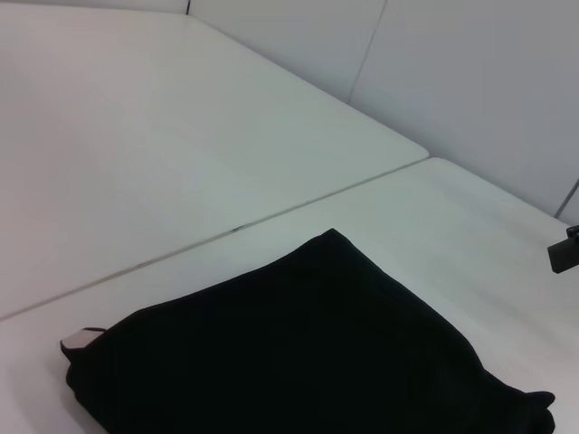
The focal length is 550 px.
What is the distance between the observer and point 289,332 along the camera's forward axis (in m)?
0.412

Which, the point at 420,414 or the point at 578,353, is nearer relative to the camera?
the point at 420,414

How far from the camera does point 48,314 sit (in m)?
0.360

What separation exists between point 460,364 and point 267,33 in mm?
758

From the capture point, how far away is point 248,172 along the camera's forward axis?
2.034 ft

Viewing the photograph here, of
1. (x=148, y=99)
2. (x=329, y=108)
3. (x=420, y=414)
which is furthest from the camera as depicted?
(x=329, y=108)

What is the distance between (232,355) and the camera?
0.376 metres

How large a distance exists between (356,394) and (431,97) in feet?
2.046

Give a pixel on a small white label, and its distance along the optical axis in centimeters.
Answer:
(81, 339), 34.9 centimeters

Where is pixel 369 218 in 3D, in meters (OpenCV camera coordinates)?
(0.097, -0.002, 0.626)

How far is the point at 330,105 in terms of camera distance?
36.32 inches

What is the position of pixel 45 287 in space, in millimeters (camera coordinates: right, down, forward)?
(-162, 45, 378)

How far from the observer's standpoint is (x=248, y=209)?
21.70 inches

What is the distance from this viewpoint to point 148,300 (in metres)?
0.398

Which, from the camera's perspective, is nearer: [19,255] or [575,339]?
[19,255]

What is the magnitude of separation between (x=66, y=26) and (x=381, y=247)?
1.883 ft

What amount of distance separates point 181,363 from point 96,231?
0.147m

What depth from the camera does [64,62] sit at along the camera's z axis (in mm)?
703
